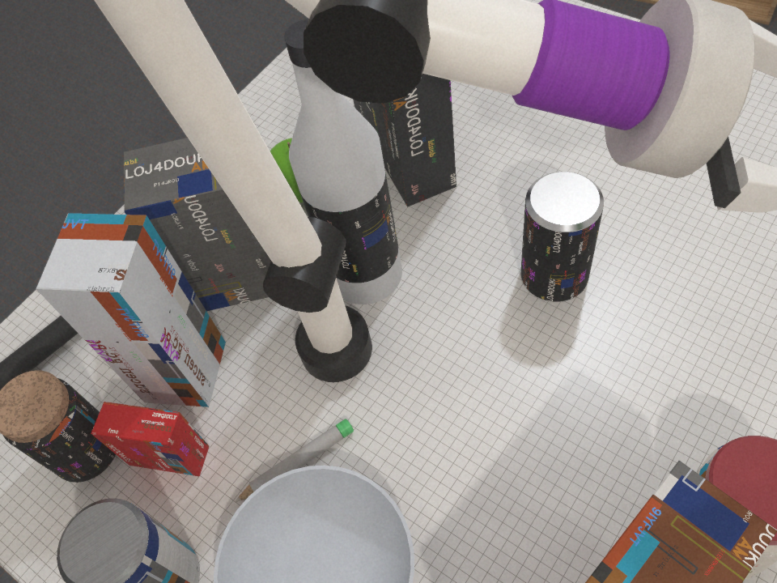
### Grasp planning: width of the box near x=133, y=307?
about 9.6 cm

### Can you estimate how wide the can near x=560, y=235 actually is?
about 6.2 cm

